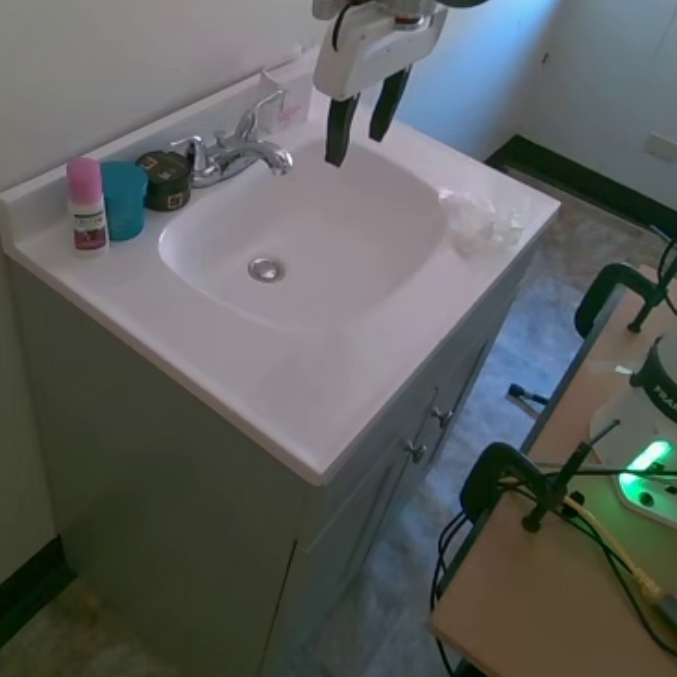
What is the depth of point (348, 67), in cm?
67.1
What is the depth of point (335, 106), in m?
0.74
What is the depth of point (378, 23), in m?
0.67
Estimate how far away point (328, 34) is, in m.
0.67
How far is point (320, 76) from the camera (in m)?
0.69
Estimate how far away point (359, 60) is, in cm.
68.1
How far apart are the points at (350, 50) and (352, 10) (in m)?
0.04
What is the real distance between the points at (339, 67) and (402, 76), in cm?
15.1
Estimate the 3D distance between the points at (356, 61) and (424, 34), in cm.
13.8
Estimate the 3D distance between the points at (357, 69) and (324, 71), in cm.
3.2
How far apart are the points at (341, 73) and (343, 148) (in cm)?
11.2
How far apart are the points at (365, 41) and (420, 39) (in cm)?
12.7
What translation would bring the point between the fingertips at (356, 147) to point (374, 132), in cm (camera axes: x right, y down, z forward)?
2.4, -2.1, 2.4
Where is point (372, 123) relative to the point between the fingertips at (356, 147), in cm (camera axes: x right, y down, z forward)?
2.1, -3.1, 2.0
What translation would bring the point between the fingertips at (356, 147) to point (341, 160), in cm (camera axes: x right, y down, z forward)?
-1.9, 2.1, -4.1
